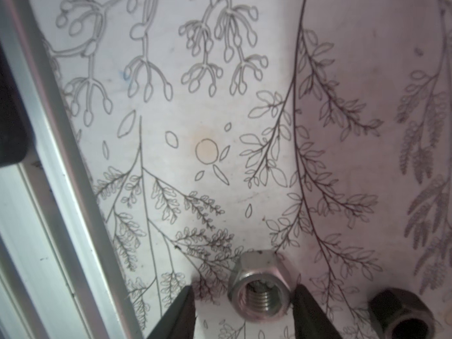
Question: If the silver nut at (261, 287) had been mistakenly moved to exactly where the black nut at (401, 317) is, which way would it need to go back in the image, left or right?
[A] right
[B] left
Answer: B

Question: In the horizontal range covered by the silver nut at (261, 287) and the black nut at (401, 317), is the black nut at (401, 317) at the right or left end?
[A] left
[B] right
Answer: B

